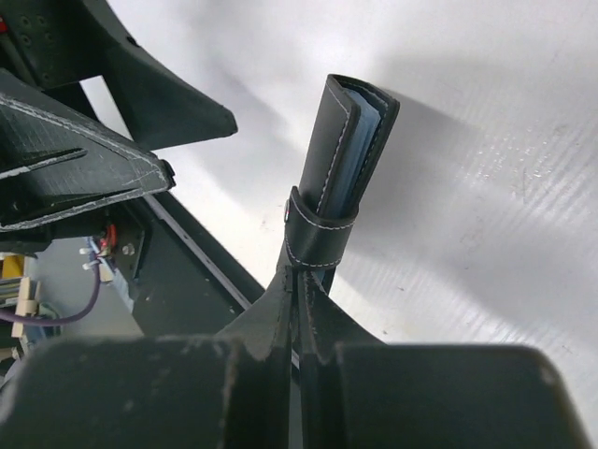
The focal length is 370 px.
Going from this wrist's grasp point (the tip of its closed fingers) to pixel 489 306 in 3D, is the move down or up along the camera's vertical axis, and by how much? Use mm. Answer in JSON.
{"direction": "down", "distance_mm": 19}

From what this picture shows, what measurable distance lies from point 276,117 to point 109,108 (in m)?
0.274

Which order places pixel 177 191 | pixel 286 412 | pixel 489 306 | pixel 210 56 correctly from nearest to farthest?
1. pixel 286 412
2. pixel 489 306
3. pixel 210 56
4. pixel 177 191

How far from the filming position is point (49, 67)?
0.193 meters

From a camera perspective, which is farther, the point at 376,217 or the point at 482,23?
the point at 376,217

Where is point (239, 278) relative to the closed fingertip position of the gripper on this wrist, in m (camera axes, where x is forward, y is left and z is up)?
(0.149, 0.048, -0.022)

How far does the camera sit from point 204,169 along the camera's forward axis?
1.038 feet

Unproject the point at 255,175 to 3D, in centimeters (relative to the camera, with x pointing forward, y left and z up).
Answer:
(27.5, 3.3, 4.0)

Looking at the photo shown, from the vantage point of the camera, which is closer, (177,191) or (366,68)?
(366,68)

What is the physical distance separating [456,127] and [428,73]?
0.106 feet

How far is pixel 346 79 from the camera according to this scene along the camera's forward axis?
0.139 meters

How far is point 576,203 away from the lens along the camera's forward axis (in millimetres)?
149

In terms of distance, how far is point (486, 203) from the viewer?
0.562ft

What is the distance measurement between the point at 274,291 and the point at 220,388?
0.080 m

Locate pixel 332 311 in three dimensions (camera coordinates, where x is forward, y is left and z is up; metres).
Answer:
(0.095, -0.008, -0.021)

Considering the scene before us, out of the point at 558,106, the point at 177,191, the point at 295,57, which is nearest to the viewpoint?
the point at 558,106

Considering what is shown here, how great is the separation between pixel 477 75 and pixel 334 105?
93 millimetres

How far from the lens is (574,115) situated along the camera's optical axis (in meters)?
0.147

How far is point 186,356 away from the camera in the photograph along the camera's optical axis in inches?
1.29

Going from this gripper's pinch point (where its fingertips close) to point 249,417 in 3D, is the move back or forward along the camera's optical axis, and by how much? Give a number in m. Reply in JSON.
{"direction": "back", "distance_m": 0.107}

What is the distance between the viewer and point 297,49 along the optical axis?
0.239 meters

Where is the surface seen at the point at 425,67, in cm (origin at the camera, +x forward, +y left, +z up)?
(18.5, -6.4, 8.2)

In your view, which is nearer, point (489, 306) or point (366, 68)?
point (489, 306)

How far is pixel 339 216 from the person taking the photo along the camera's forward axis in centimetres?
12.7

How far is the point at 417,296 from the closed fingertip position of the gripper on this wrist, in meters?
0.083

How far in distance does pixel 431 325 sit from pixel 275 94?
18.1 centimetres

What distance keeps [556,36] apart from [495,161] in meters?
0.054
